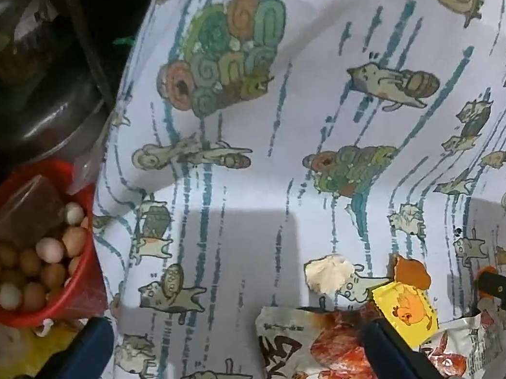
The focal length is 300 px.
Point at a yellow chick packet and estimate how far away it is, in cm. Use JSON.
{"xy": [407, 309], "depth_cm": 20.7}
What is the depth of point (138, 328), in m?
0.210
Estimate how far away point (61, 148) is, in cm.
37.3
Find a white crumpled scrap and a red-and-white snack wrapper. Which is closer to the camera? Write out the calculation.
White crumpled scrap: at (329, 273), depth ≈ 22.7 cm
Red-and-white snack wrapper: at (305, 355), depth ≈ 19.0 cm
Compare the depths: 19.0 < 22.7
Answer: red-and-white snack wrapper
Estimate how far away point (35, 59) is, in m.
0.222
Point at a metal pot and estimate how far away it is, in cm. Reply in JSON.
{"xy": [58, 125], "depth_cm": 35.1}
